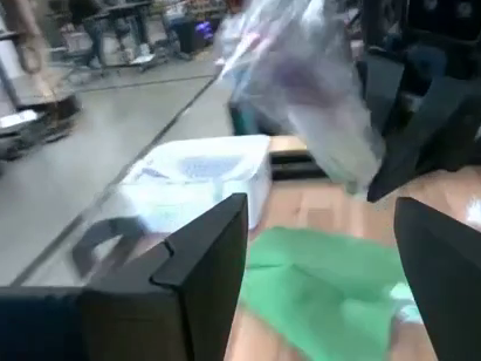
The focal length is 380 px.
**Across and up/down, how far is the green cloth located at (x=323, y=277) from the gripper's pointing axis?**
2.6 cm right and 21.5 cm down

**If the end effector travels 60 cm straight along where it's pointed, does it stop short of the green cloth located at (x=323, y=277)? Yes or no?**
no

